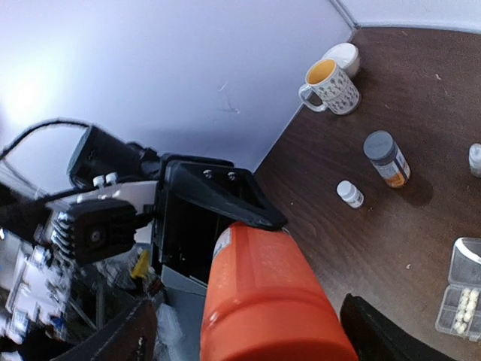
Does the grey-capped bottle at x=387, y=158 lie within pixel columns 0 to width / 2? No
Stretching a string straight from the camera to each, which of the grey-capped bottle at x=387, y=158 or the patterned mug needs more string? The patterned mug
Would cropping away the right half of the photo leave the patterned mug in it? No
